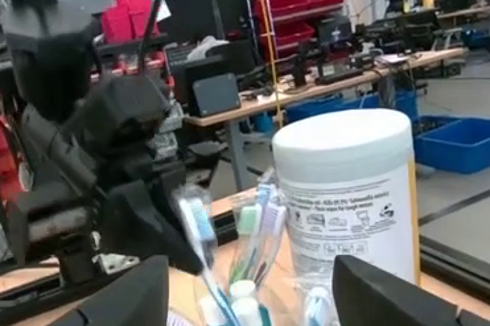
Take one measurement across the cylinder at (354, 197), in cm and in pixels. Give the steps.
Physical size ~ 9.1 cm
Opposite edges: (288, 202), (413, 194)
Apparent size = sqrt((413 - 288)**2 + (202 - 194)**2) = 125 px
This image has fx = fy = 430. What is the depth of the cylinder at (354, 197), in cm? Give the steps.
Depth = focal length * physical size / apparent size = 430 * 9.1 / 125 = 31.3 cm
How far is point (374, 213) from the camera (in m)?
0.305
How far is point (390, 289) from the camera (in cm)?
8.3
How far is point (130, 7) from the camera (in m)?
2.061
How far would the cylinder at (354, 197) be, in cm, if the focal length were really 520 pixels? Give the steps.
Depth = focal length * physical size / apparent size = 520 * 9.1 / 125 = 37.9 cm
